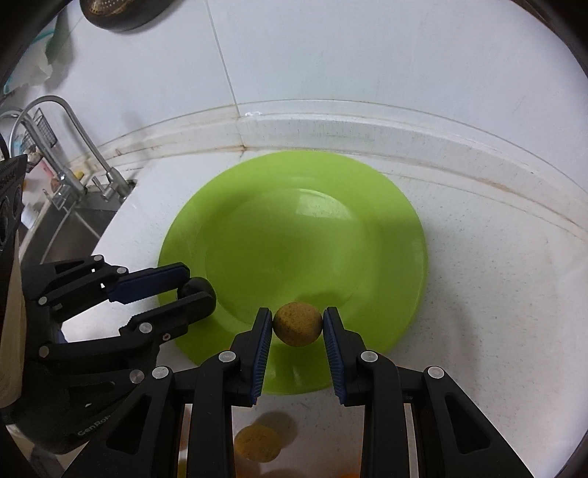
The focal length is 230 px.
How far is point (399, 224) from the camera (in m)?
0.165
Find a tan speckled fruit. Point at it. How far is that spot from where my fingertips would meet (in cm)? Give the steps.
Where the fingertips would meet: pixel (299, 314), depth ≈ 12.9 cm
Tan speckled fruit: pixel (298, 324), depth ≈ 11.3 cm
Forward = object depth - fingertip depth = 11.3 - 12.9 = -1.6 cm
Right of the fingertips ≈ -0.1 cm
Down from the fingertips ≈ 0.0 cm
Straight-line distance = sqrt(forward^2 + right^2 + down^2) = sqrt((-1.6)^2 + (-0.1)^2 + 0.0^2) = 1.6 cm
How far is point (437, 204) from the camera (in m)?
0.192
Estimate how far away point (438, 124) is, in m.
0.183
